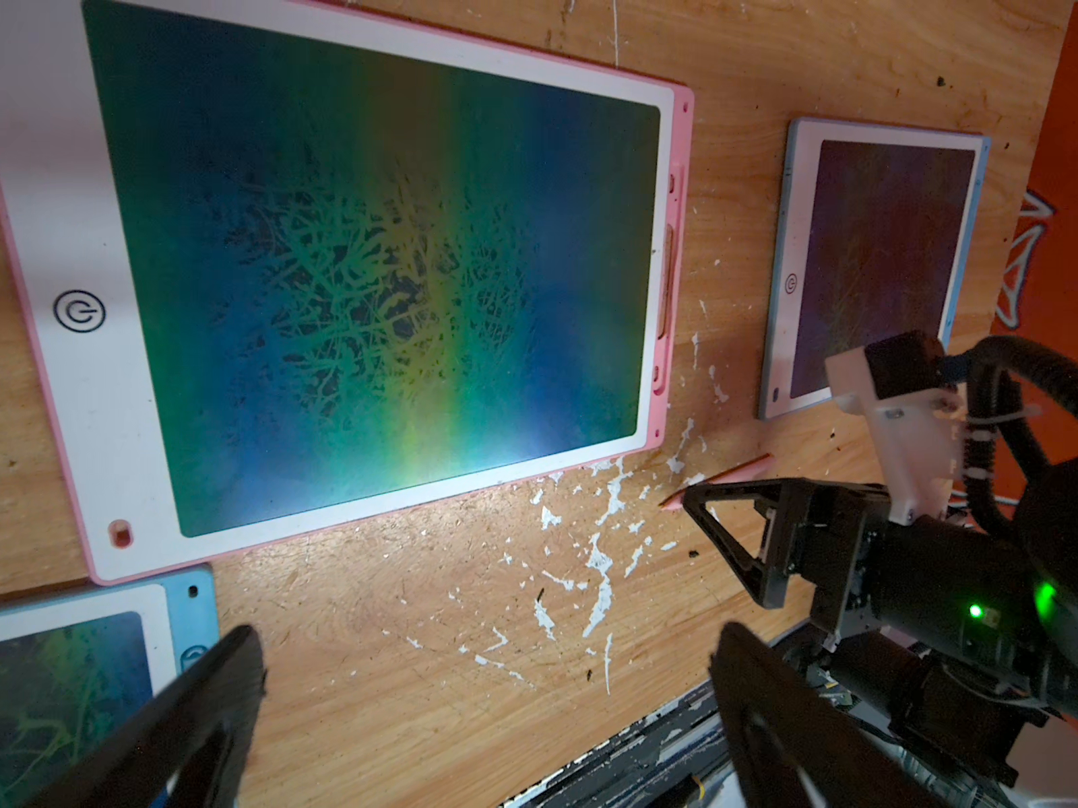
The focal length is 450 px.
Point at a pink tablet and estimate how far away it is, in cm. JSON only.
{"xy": [343, 223], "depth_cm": 17.7}
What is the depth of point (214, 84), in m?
0.15
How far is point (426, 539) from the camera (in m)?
0.23
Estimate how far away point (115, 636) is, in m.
0.17
